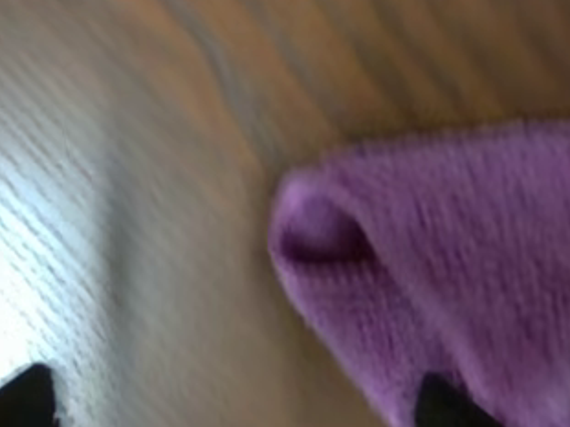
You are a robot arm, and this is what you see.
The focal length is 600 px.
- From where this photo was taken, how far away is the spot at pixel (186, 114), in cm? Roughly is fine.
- 15 cm or so.
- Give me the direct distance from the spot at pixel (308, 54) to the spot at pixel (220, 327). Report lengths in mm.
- The distance is about 73 mm.
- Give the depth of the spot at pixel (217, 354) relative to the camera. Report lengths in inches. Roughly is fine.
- 6 in.
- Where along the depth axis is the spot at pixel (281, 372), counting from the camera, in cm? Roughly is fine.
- About 16 cm.
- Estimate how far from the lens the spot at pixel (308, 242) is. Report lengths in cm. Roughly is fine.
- 15 cm from the camera.
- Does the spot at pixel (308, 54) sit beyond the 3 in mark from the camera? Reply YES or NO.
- YES.
